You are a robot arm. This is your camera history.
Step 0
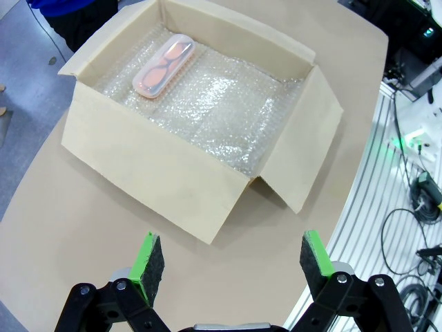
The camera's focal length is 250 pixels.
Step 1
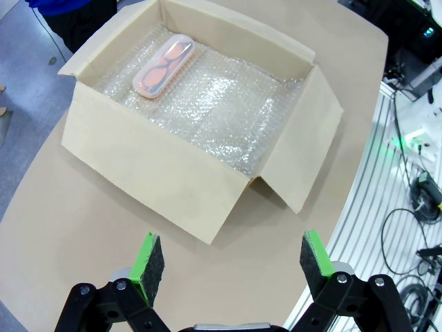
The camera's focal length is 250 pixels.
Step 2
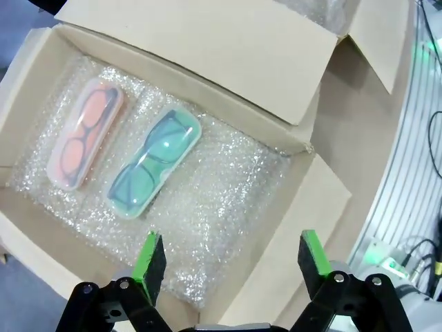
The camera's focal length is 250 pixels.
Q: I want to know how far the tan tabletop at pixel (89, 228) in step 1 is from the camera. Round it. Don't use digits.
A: forty centimetres
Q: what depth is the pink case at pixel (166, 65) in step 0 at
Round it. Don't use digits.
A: forty-seven centimetres
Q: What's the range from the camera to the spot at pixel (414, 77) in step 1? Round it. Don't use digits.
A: one hundred sixty-nine centimetres
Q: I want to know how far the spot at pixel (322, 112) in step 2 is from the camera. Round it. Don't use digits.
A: thirty-four centimetres
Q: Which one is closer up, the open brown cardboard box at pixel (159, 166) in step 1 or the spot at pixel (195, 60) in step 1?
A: the open brown cardboard box at pixel (159, 166) in step 1
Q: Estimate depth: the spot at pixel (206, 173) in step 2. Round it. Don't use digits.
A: thirty-four centimetres
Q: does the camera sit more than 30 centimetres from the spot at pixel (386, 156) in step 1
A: yes
